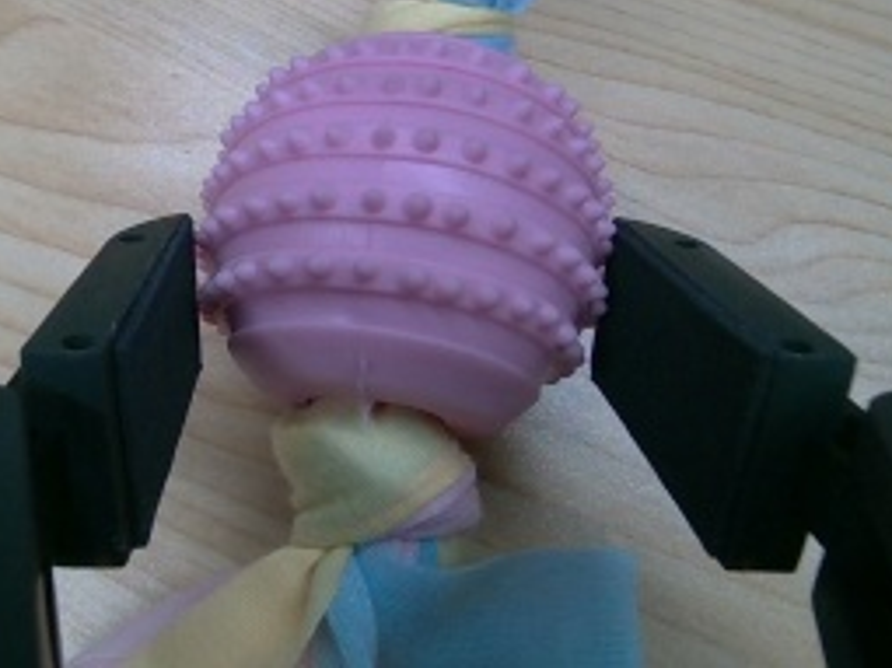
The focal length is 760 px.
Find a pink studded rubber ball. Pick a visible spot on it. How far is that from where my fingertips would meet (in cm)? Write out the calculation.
Where the fingertips would meet: pixel (398, 292), depth ≈ 11.2 cm
Pink studded rubber ball: pixel (404, 239), depth ≈ 7.6 cm
Forward = object depth - fingertip depth = 7.6 - 11.2 = -3.6 cm
Right of the fingertips ≈ -0.2 cm
Down from the fingertips ≈ -0.7 cm
Total distance = √(forward² + right² + down²) = √((-3.6)² + (-0.2)² + (-0.7)²) = 3.7 cm
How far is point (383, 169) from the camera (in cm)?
7.8
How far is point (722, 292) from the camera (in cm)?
7.8
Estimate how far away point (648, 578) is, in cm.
12.0
